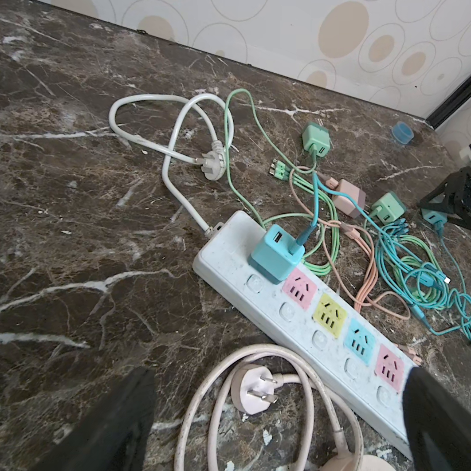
Question: Based on the image, should the gripper go left or right to retreat from the white power strip?
A. left
B. right
Answer: A

Question: Would a 0.25 metres advance of the gripper push its fingertips past the spot where they're even with the teal plug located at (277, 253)?
A. Yes
B. No
Answer: A

Question: How must the teal plug located at (277, 253) translate in the camera frame (left/right, up/down, forward/back) to arrive where the white power strip located at (298, 310) is?
A. 0.021 metres to the left; 0.058 metres up; 0.031 metres forward
B. 0.021 metres to the right; 0.058 metres up; 0.031 metres forward
C. 0.021 metres to the right; 0.058 metres down; 0.031 metres forward
D. 0.021 metres to the left; 0.058 metres down; 0.031 metres forward
Answer: C

